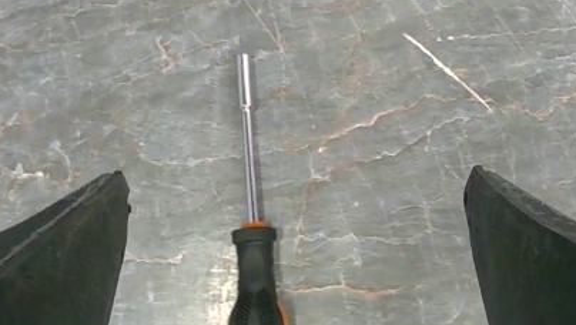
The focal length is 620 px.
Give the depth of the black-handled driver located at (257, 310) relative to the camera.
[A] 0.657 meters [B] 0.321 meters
B
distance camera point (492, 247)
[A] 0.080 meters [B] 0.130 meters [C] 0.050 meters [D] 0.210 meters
B
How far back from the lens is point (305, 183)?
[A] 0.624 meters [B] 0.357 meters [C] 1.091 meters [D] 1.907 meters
B
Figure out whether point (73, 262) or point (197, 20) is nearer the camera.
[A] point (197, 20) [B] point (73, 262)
B
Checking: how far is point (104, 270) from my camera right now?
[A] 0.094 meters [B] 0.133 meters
B
